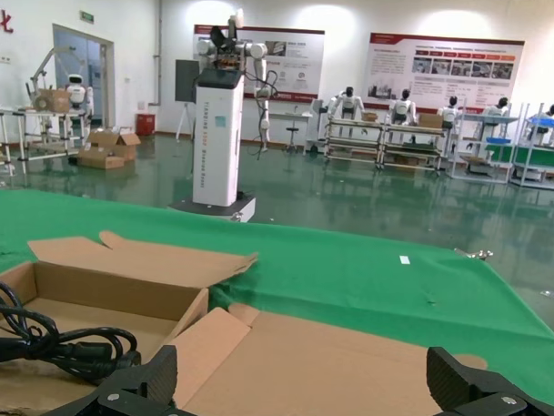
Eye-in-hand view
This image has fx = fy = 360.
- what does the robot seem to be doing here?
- probably packing or unpacking a cable, or handling the box's flaps
- I'd like to know the distance between the open lid at (327, 368) and the spot at (371, 55). In meters, please.
- I get 6.58 meters.
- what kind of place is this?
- it's a big indoor robotics lab or workshop with a shiny green floor.
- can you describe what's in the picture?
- a gripper is over an open cardboard box with a coiled black cable in it on a green cloth, with several robots and workbenches in the room behind.
